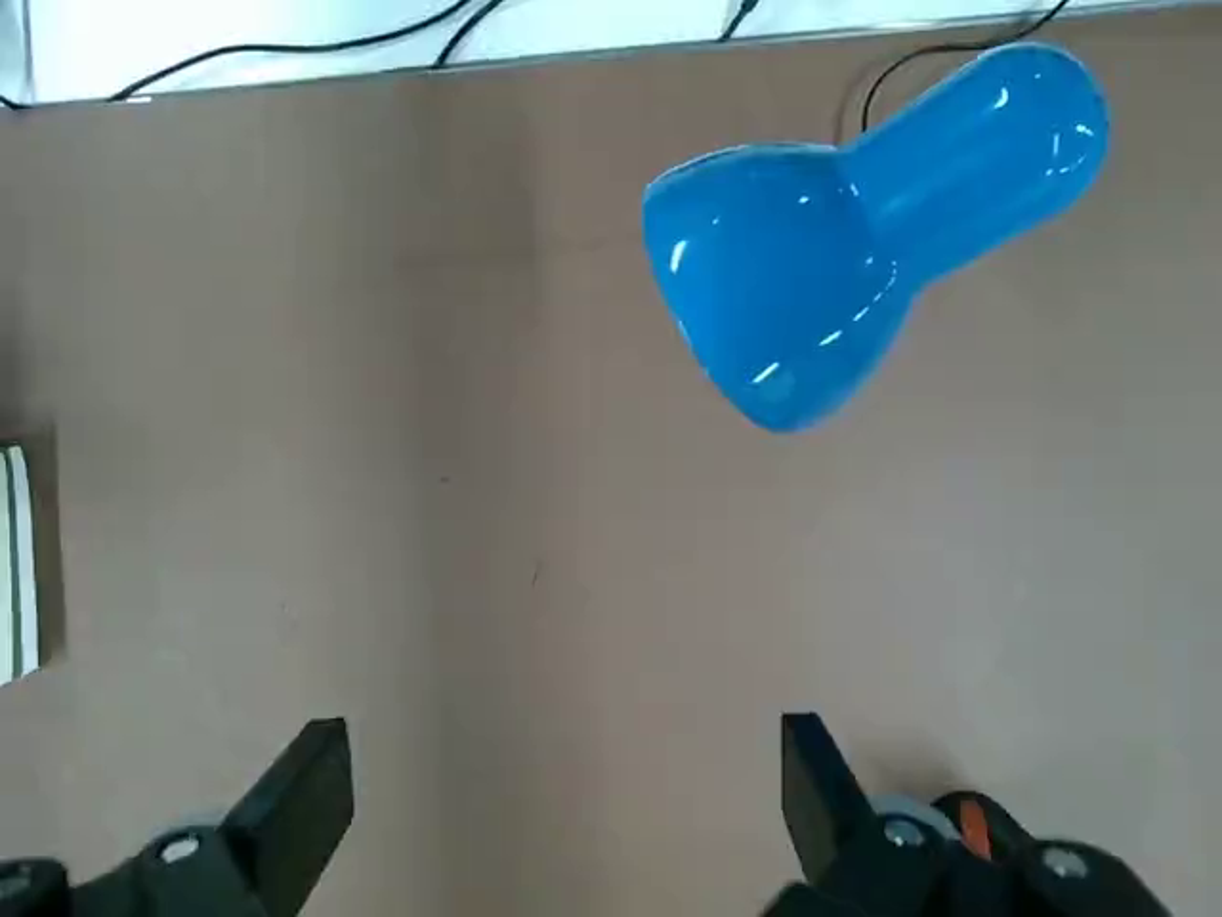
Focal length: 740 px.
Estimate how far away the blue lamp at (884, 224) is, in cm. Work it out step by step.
True span ≈ 13.9 cm
Opposite edges: (678, 328), (1108, 113)
Span in the image = √((1108 − 678)² + (328 − 113)²) = 481 px
Depth = focal length × true span ÷ span in the image = 740 × 13.9 ÷ 481 = 21.4 cm
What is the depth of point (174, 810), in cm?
56.3
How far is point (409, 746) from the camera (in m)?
0.561
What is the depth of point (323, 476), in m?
0.554
